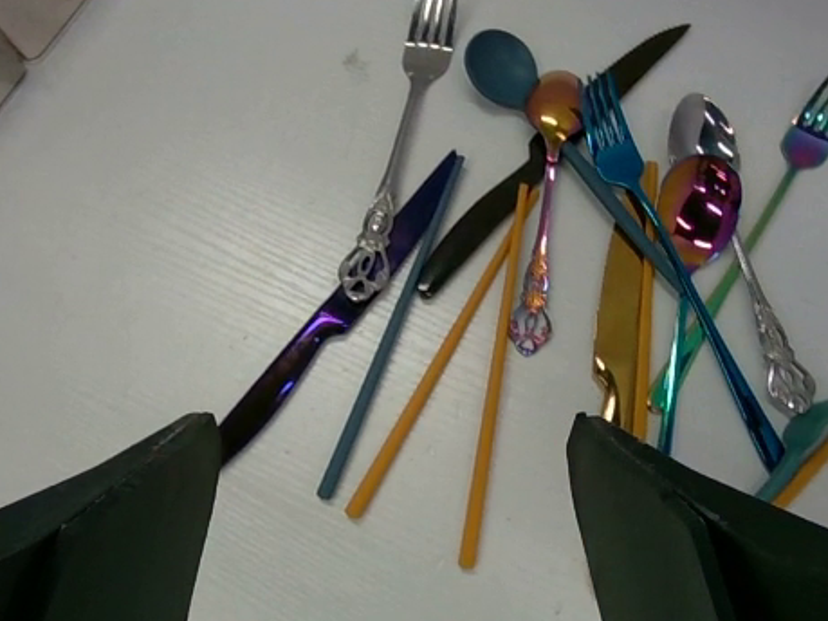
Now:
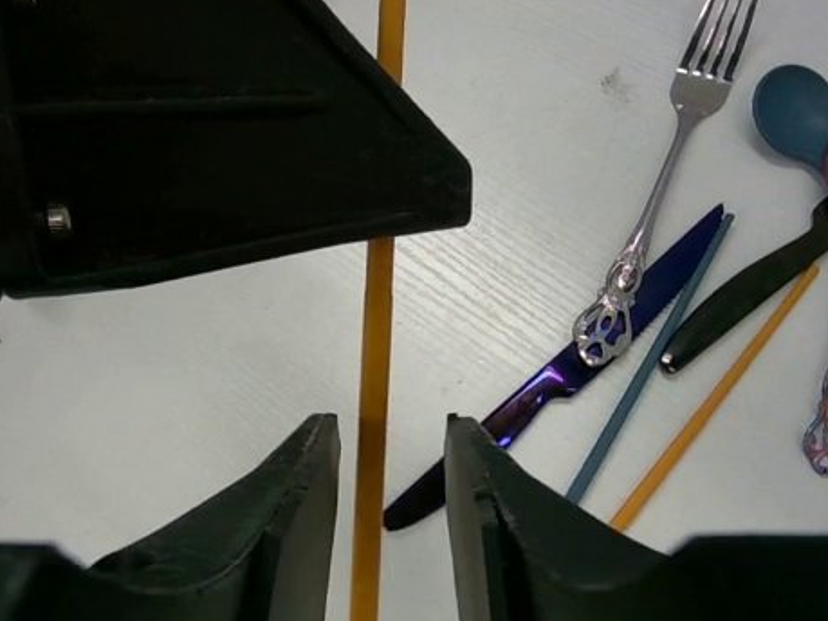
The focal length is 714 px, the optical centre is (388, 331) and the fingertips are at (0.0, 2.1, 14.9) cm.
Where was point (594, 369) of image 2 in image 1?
[361, 304]
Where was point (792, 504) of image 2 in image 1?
[542, 390]
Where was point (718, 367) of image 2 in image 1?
[467, 286]
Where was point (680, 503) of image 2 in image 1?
[448, 408]
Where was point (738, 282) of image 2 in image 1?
[474, 212]
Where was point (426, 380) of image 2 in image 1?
[215, 341]
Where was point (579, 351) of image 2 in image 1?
[346, 291]
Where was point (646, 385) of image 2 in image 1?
[408, 311]
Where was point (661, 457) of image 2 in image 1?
[426, 371]
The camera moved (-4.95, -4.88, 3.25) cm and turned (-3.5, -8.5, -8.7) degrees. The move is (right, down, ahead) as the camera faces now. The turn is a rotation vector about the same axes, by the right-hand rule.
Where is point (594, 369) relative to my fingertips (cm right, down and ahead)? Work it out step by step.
Match in image 1: (361, 304)
Lens distortion: small
With the camera's turn undone = (361, 304) rotated by (3.5, 8.5, 8.7) degrees = (475, 264)
Parallax in x = 475 - 594 = -119 px
Pixels from centre = 475 - 388 = 87 px
Depth = (focal length · move right - pixels from centre · move ahead) / parallax = (714 · (-4.95) - 87 · 3.25) / (-119) = (-3534.3 - 282.75) / (-119) = -3817.05 / (-119) = 32.1 cm
Right of the camera = (x - centre x) · depth / focal length = (594 - 388) · 32.1 / 714 = 9.3 cm
Down from the camera = (y - centre y) · depth / focal length = (369 - 331) · 32.1 / 714 = 1.7 cm
Offset = (right, down, depth) - fingertips = (9.3, 1.7, 32.1) - (0.0, 2.1, 14.9) = (9.3, -0.4, 17.2) cm
If I closed now, would that point be between the fingertips? no
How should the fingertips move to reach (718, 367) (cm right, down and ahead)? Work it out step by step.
Match in image 1: (467, 286)
Lens distortion: small
With the camera's turn undone = (467, 286) rotated by (3.5, 8.5, 8.7) degrees = (587, 261)
Parallax in x = 587 - 718 = -131 px
Pixels from centre = 587 - 388 = 199 px
Depth = (focal length · move right - pixels from centre · move ahead) / parallax = (714 · (-4.95) - 199 · 3.25) / (-131) = (-3534.3 - 646.75) / (-131) = -4181.05 / (-131) = 31.9 cm
Right of the camera ≈ 14.9 cm
Down from the camera ≈ 1.6 cm
Offset = (right, down, depth) - fingertips = (14.9, 1.6, 31.9) - (0.0, 2.1, 14.9) = (14.9, -0.5, 17.0) cm
If I closed now, would that point be between the fingertips? no
